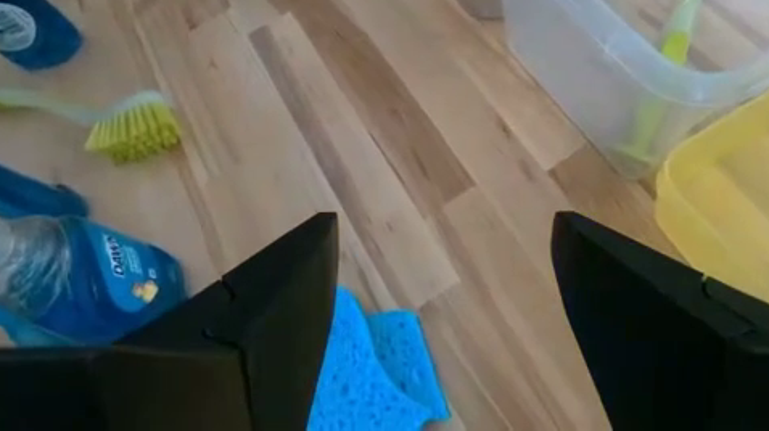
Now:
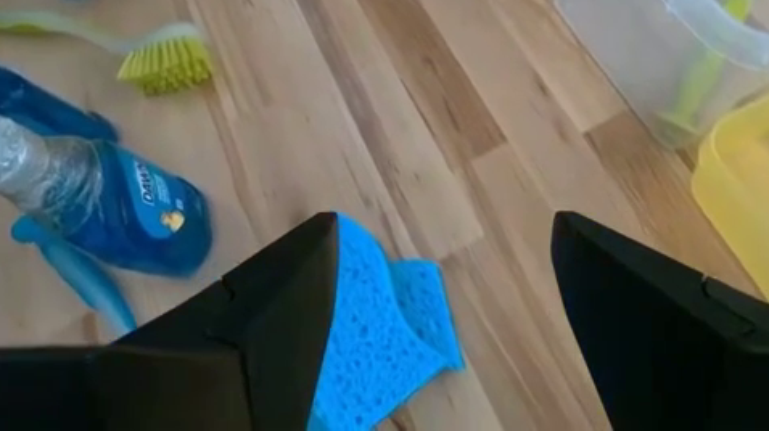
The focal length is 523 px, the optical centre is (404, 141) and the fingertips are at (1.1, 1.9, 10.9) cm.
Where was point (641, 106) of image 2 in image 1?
[600, 141]
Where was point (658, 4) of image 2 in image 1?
[599, 48]
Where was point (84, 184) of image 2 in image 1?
[51, 264]
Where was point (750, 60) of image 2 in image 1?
[688, 98]
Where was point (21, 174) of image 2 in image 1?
out of view
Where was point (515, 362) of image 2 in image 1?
[500, 407]
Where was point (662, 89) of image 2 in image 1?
[617, 123]
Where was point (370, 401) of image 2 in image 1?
out of view
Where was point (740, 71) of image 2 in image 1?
[682, 107]
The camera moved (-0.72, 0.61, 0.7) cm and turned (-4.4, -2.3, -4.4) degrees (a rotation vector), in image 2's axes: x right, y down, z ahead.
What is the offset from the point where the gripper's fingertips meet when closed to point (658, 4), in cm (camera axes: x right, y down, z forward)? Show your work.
In image 1: (599, 48)
Lens distortion: small
Corrected for the turn = (599, 48) rotated by (4.4, 2.3, 4.4) degrees = (635, 21)
Shift in x = 635 - 658 = -23 px
Pixels from centre = 635 - 404 = 231 px
Depth = (focal length × move right - pixels from centre × move ahead) / shift = (523 × (-0.72) - 231 × 0.7) / (-23) = (-376.56 - 161.7) / (-23) = -538.26 / (-23) = 23.4 cm
Right of the camera ≈ 11.5 cm
Down from the camera ≈ -6.2 cm
From the fingertips = (right, down, depth) - fingertips = (11.5, -6.2, 23.4) - (1.1, 1.9, 10.9) = (10.4, -8.1, 12.5) cm
Between the fingers? no
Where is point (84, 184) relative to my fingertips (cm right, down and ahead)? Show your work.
In image 1: (51, 264)
Lens distortion: small, but the parallax is too slight for a reliable depth
Depth ≈ 26.0 cm
Right of the camera ≈ -16.1 cm
Down from the camera ≈ 2.1 cm
From the fingertips = (right, down, depth) - fingertips = (-16.1, 2.1, 26.0) - (1.1, 1.9, 10.9) = (-17.2, 0.2, 15.1) cm
Between the fingers? no
